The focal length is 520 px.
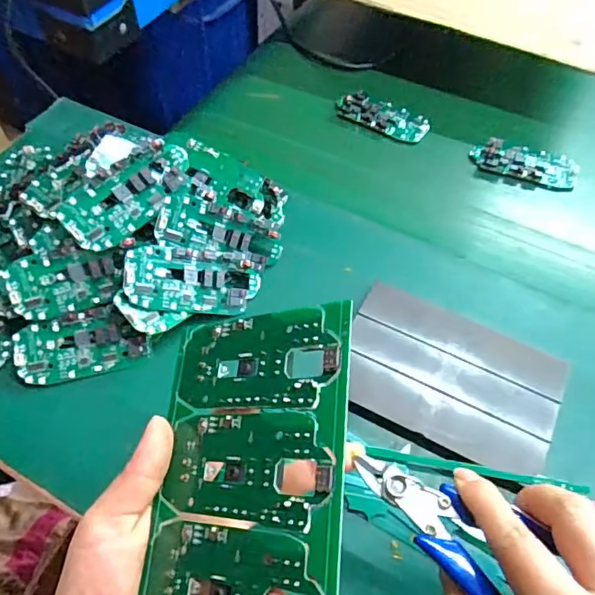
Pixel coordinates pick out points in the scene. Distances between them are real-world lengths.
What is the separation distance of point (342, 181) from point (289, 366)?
314mm

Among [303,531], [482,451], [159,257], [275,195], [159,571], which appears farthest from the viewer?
[275,195]

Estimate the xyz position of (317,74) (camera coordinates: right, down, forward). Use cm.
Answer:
(2.2, -24.9, 57.6)

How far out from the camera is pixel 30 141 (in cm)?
48.0

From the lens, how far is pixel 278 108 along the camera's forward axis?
1.777ft

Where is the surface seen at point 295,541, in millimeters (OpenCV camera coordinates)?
(-1, 96, 202)

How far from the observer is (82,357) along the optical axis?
360mm

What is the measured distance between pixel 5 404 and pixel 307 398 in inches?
9.52

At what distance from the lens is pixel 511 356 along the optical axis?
36.2cm

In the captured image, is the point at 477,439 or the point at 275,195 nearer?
the point at 477,439

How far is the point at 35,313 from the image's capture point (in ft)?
1.166

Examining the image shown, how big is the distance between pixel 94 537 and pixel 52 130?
402 millimetres

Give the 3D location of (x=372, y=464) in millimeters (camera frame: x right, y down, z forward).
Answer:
(37, 83, 257)

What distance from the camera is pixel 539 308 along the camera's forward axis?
39.4 centimetres

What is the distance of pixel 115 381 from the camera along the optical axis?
0.360 metres

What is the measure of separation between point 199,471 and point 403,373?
0.165 m

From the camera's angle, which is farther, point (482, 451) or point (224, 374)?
point (482, 451)

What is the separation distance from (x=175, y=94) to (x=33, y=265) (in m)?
0.491

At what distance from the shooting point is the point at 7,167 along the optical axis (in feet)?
1.529

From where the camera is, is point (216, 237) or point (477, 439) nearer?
point (477, 439)

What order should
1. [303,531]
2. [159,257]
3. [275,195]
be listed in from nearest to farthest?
[303,531] → [159,257] → [275,195]

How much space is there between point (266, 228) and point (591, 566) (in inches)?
11.18

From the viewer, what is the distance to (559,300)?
0.396 metres
